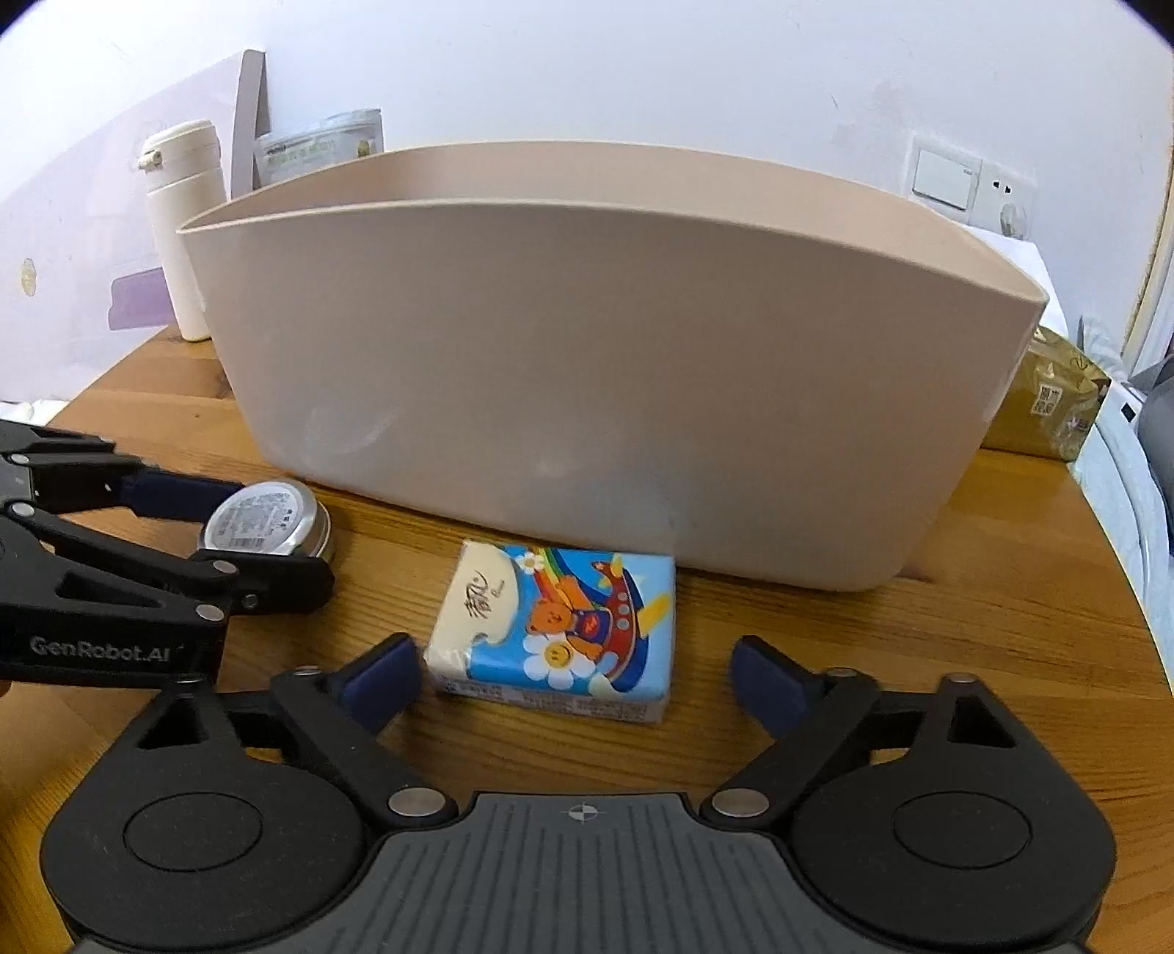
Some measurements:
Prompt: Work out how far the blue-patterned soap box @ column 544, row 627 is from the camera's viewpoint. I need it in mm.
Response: The blue-patterned soap box @ column 544, row 627 sits about 140 mm away.

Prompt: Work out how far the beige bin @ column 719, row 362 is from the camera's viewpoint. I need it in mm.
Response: The beige bin @ column 719, row 362 sits about 113 mm away.

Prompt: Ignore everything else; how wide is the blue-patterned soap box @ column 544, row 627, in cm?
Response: roughly 6.2 cm

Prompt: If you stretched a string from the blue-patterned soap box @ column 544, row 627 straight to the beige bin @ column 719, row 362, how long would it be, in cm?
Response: roughly 7.8 cm

